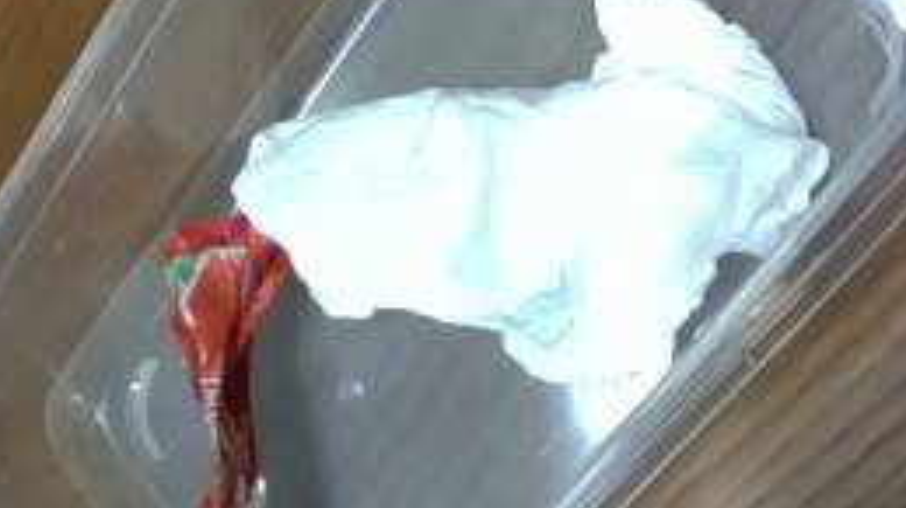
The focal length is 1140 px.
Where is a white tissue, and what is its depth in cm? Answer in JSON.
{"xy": [533, 215], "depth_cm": 33.8}
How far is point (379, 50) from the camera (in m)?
0.401
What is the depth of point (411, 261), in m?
0.365
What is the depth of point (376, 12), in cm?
40.1
